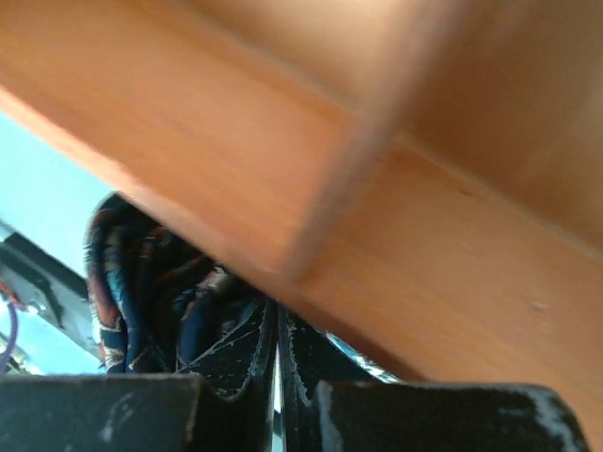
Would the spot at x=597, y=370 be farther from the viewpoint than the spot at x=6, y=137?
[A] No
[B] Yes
[A]

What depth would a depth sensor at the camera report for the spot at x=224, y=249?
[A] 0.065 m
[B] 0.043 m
[A]

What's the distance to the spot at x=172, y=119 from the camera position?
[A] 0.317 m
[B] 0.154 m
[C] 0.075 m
[C]

